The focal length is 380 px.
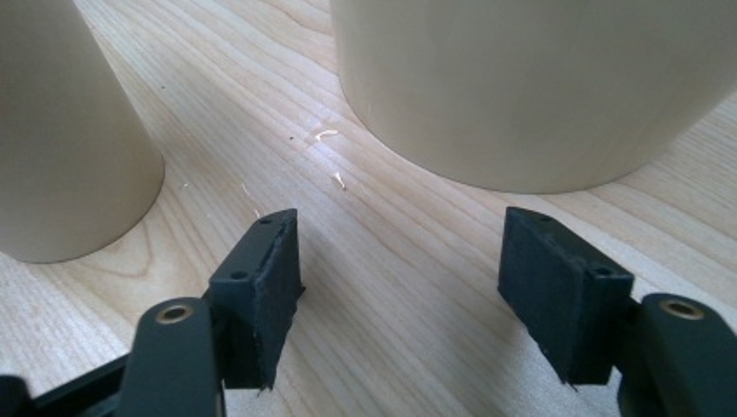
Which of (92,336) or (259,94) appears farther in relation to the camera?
(259,94)

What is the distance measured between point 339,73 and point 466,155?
64 millimetres

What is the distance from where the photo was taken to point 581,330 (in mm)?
63

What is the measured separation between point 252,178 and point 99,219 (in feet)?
0.147

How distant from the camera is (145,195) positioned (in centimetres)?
11.7

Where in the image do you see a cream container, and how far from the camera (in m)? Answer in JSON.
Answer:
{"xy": [539, 86], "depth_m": 0.087}

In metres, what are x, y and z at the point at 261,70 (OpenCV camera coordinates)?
(-0.044, -0.057, 0.155)

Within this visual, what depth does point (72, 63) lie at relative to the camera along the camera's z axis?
84mm

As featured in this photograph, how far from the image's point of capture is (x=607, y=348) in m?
0.064

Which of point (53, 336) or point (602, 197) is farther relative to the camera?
point (602, 197)

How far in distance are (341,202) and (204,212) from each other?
4.4 cm

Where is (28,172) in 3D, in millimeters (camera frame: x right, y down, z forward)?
(-77, -8, 85)

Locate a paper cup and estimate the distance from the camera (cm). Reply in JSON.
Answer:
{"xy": [61, 131], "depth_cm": 8.6}

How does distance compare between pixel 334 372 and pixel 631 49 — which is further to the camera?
pixel 334 372

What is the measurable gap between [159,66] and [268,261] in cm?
13.1

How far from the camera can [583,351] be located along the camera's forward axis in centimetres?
6.4

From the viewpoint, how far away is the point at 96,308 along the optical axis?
104 millimetres

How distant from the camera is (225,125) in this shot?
139 millimetres

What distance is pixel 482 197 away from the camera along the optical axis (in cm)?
12.3
